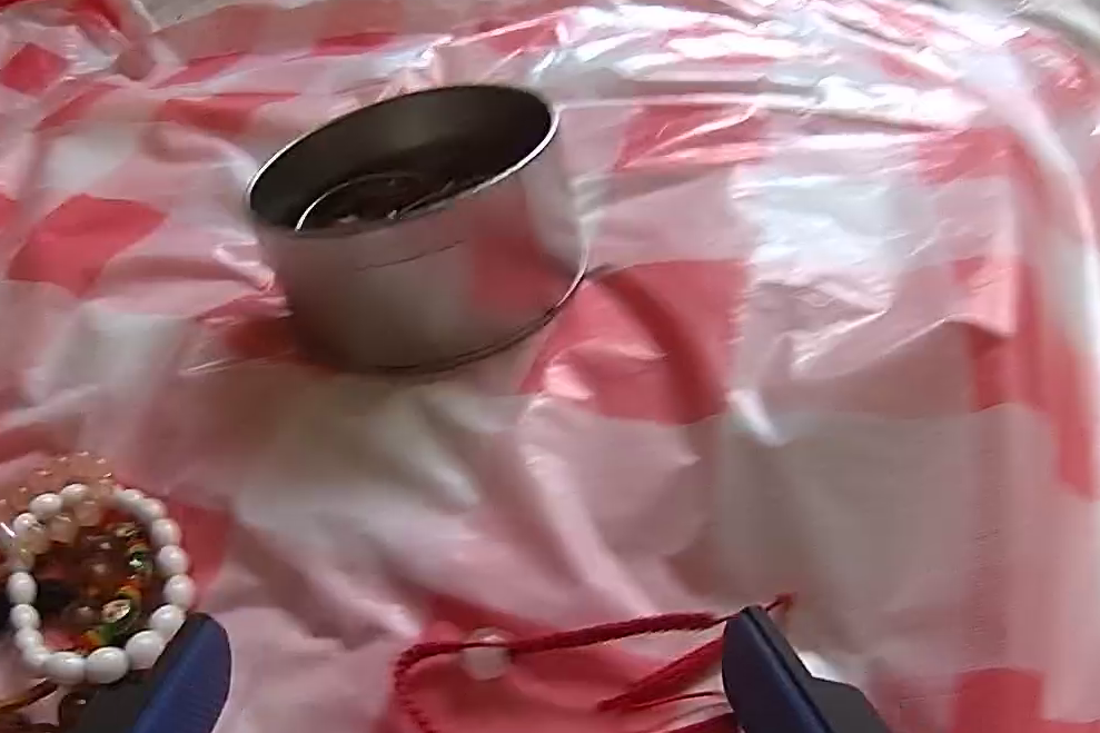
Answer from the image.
Q: From the camera, how far is the round metal tin?
A: 165 millimetres from the camera.
Q: How broad is the round metal tin?
A: 88 millimetres or so.
